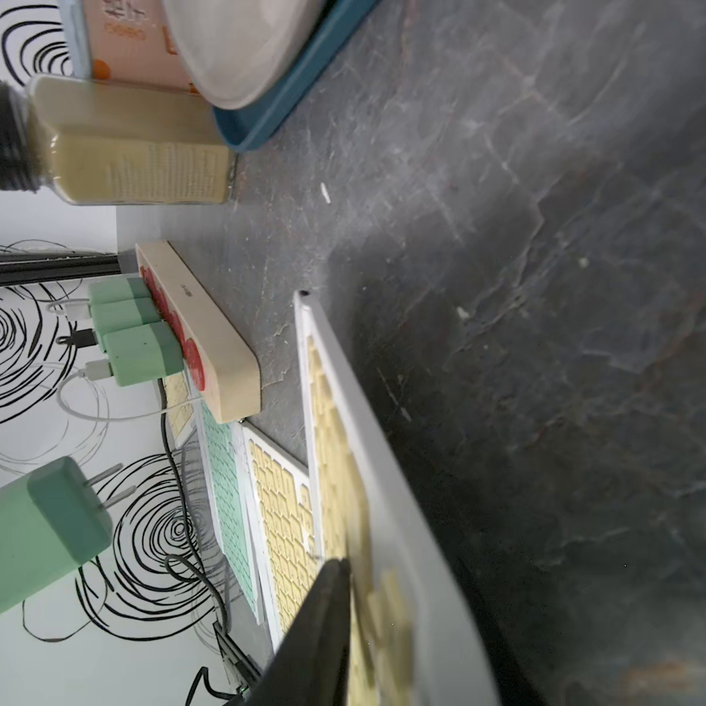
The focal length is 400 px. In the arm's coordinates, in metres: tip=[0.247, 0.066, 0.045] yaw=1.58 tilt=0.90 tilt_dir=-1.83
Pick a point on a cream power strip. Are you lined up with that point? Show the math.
Cream power strip: at (230, 342)
Spot straight below the gripper: (495, 508)
Offset right in the image ≈ -0.220 m
Offset up in the image ≈ 0.009 m
Image right, in the arm's axes = (cos(yaw), sin(yaw)) = (cos(1.58), sin(1.58)) = (-0.009, 1.000)
Image up, in the arm's axes = (-sin(yaw), cos(yaw)) = (-1.000, -0.009)
Move = offset right × image right + offset up × image up = -0.220 × (-0.009, 1.000) + 0.009 × (-1.000, -0.009) = (-0.007, -0.220) m
Goal = tip + move = (0.247, 0.066) + (-0.007, -0.220) = (0.240, -0.154) m
Distance to move = √((-0.007)² + (-0.220)²) = 0.220 m
Lined up (within 0.02 m)? 0.220 ≥ 0.02, so no
